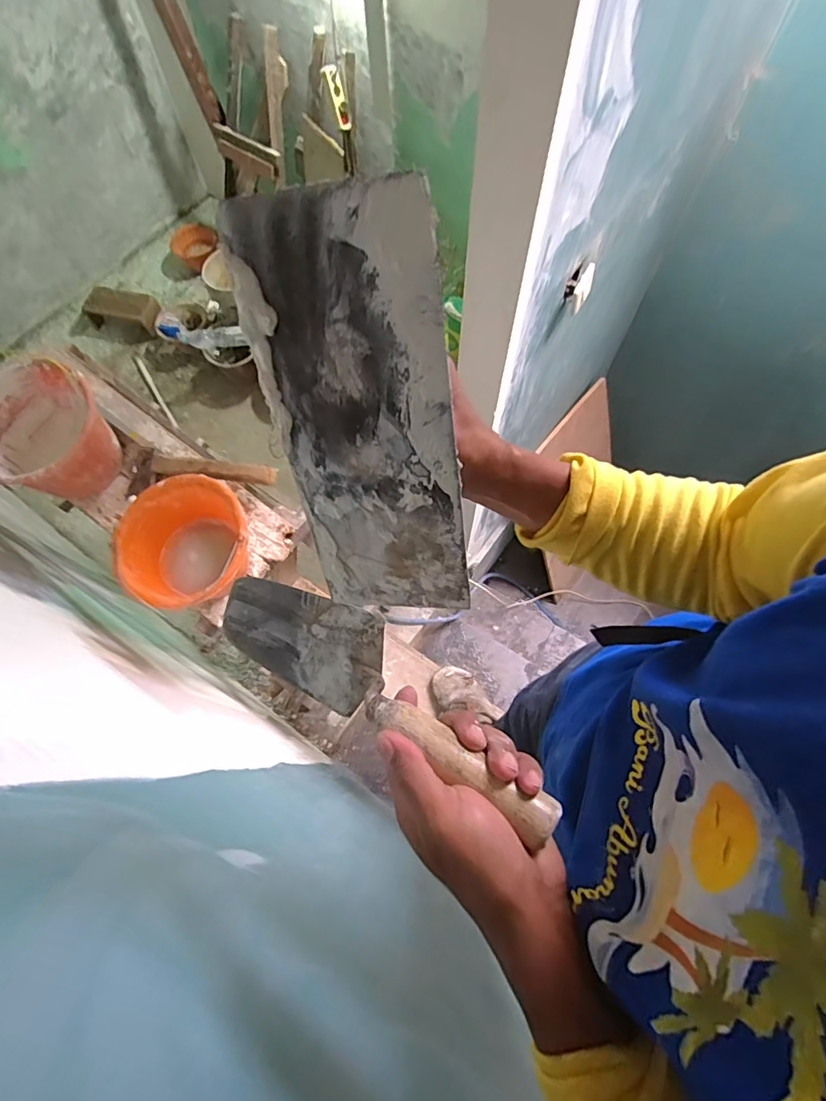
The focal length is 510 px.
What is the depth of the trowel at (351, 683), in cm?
37.9
